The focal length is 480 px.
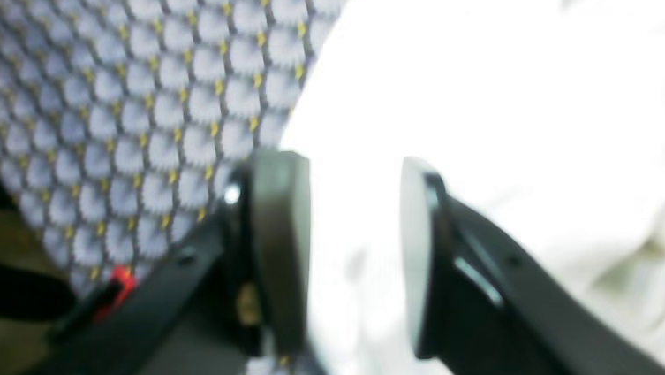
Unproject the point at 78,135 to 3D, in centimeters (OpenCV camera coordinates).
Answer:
(-17.5, -3.5, 34.5)

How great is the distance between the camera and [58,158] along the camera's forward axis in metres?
0.347

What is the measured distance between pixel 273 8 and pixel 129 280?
0.187m

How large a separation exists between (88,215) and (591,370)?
328 mm

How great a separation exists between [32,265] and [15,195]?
1.237 m

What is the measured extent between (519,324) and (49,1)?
17.44 inches

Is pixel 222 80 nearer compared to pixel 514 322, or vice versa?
pixel 514 322

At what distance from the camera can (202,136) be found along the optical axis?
30.3 cm

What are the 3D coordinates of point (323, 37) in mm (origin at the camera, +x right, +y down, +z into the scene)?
(-5, -86, 286)

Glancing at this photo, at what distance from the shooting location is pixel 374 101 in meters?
0.236

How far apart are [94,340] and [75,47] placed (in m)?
0.361

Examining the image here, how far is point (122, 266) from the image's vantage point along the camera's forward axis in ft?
0.986

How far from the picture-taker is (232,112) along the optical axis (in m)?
0.298

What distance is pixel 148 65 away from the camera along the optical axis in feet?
1.102

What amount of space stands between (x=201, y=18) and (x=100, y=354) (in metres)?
0.300

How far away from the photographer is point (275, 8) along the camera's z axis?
30.5cm

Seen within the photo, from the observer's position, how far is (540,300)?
0.071 meters

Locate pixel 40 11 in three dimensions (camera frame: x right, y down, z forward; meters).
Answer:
(-0.228, -0.136, 0.399)

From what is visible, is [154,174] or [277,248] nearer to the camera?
[277,248]

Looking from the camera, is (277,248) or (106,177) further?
(106,177)

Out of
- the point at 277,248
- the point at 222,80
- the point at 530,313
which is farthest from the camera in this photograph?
the point at 222,80

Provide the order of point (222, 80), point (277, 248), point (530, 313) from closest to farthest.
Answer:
point (530, 313) < point (277, 248) < point (222, 80)

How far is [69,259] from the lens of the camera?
1.046ft
